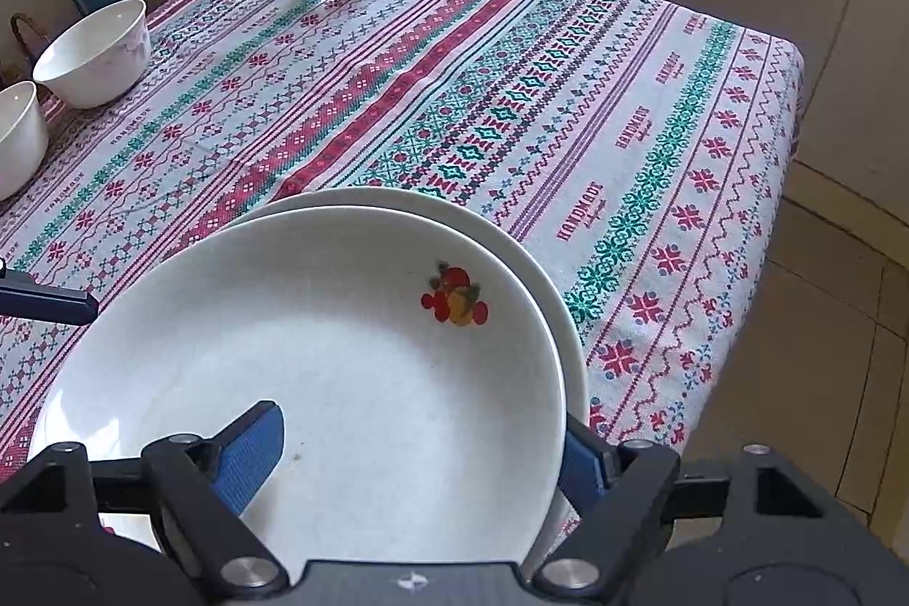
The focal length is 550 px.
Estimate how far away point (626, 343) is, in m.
0.211
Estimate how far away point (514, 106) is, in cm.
29.7
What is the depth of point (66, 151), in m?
0.362
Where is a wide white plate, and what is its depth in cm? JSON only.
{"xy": [424, 432], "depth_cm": 15.7}
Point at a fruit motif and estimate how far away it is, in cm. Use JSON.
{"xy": [452, 300], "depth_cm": 16.5}
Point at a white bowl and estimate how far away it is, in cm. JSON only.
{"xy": [99, 59], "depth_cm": 33.4}
